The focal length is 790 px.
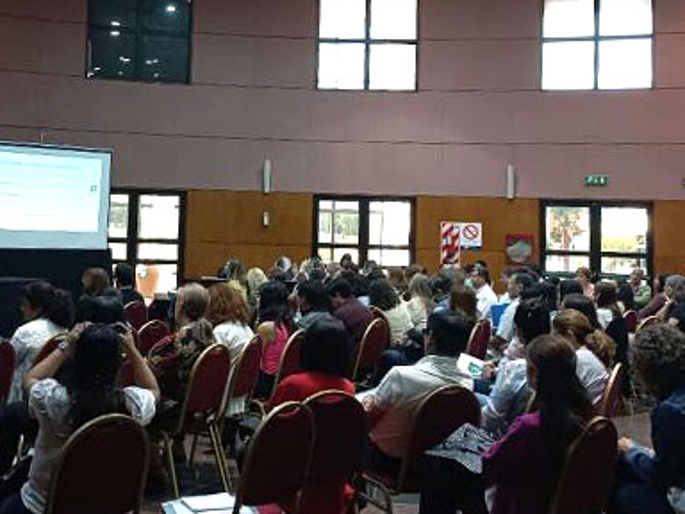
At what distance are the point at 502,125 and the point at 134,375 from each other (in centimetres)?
1051

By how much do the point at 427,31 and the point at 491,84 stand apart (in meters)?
1.38

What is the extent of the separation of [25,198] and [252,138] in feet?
12.7

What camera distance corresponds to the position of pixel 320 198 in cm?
1310

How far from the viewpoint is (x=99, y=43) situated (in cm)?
1249

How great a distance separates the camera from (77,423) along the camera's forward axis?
2.59 metres

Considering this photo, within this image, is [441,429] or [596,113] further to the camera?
[596,113]

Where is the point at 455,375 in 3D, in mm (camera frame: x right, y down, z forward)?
(486, 516, 3474)

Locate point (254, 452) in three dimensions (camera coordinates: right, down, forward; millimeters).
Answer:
(-305, 671, 2687)

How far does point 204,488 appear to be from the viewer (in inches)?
184

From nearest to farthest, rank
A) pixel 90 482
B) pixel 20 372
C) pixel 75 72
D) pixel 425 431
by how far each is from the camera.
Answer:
pixel 90 482 → pixel 425 431 → pixel 20 372 → pixel 75 72

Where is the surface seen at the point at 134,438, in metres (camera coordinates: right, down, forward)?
(-0.67, 0.58, 2.49)

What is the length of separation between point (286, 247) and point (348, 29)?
381 centimetres

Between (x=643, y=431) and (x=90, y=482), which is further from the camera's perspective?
(x=643, y=431)

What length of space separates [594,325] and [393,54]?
877cm

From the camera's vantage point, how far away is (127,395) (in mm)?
2760

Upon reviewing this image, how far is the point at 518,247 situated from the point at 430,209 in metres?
1.50

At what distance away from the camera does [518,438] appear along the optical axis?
281cm

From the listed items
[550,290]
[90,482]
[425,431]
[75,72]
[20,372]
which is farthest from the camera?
[75,72]

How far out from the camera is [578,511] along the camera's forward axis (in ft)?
9.62

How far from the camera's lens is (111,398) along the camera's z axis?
2.63 metres

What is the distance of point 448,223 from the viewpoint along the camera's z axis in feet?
42.6

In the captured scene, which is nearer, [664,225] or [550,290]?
[550,290]
